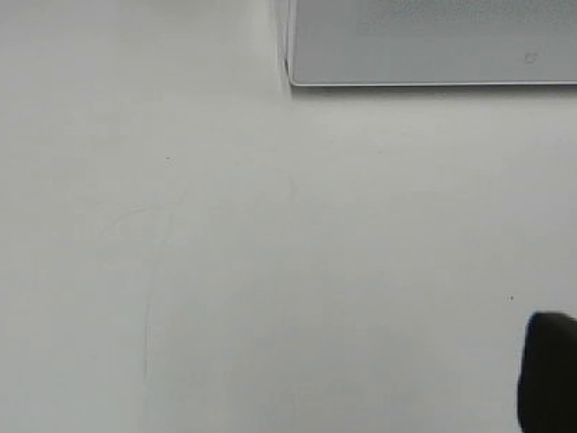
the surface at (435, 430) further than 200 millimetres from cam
yep
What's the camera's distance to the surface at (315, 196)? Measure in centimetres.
approximately 47.9 centimetres
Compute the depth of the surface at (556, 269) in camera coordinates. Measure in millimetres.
approximately 448 millimetres
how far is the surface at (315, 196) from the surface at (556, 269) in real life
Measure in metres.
approximately 0.159 metres
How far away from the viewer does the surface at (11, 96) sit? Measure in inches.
approximately 21.0 inches
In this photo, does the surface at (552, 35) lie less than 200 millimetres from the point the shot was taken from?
nope
